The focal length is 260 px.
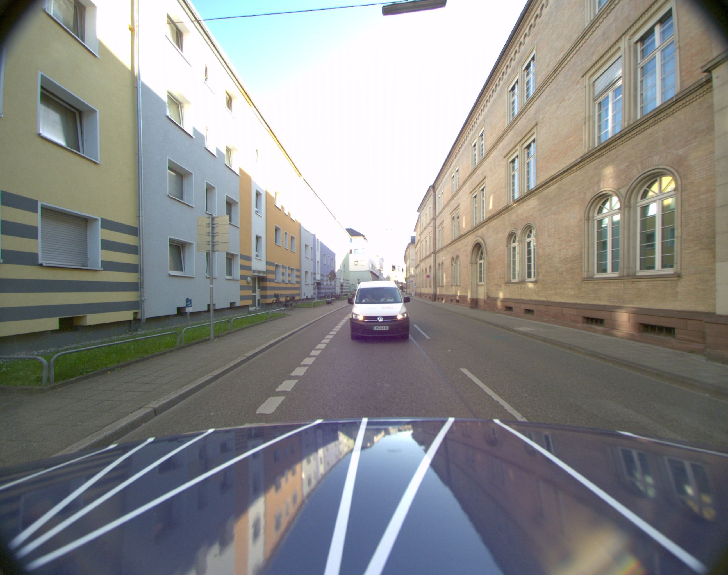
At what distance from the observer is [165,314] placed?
879 centimetres

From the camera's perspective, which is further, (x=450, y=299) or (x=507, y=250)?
(x=450, y=299)

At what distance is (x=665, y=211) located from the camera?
258 inches

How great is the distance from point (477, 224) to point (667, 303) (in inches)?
505

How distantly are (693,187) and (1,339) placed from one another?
14.6m

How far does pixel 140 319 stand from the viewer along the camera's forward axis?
7729mm

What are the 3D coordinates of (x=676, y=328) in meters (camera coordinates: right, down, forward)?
(7.28, 0.88, 5.98)

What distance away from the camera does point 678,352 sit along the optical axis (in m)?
5.89

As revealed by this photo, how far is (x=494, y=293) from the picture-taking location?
51.1 ft

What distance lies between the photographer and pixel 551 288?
10.4 metres

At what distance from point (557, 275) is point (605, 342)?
3.37 m

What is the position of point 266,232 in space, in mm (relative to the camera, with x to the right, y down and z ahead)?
(-6536, -3803, 16818)

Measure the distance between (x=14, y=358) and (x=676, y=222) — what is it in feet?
48.3

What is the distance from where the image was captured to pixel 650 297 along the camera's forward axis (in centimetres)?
660

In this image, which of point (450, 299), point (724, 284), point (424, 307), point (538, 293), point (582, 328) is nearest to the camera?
point (724, 284)

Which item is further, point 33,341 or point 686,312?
point 686,312

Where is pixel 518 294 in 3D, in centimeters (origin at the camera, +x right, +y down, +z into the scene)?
(771, 23, 1288)

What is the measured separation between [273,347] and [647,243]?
10.9 m

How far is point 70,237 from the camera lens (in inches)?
248

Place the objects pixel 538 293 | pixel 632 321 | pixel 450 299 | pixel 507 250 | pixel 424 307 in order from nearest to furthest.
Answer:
pixel 632 321 < pixel 538 293 < pixel 507 250 < pixel 424 307 < pixel 450 299

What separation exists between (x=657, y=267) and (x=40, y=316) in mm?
14613

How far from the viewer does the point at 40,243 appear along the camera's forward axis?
5668 mm

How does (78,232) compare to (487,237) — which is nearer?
(78,232)
